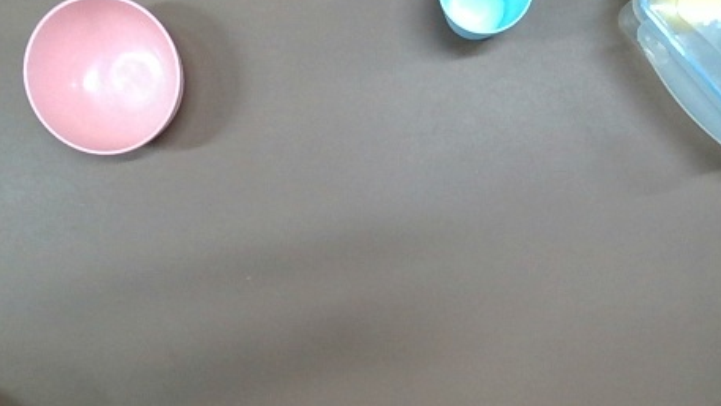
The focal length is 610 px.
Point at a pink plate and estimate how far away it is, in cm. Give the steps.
Pixel: (103, 63)
Edges: (48, 128), (157, 19)
Apparent size = √((157 - 48)² + (128 - 19)²) = 154 px
True size ≈ 13.9 cm
Depth = focal length · true size / apparent size = 610 · 13.9 / 154 = 55.1 cm
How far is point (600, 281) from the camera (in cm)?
58.6
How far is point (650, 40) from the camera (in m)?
0.502
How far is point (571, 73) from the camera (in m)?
0.562
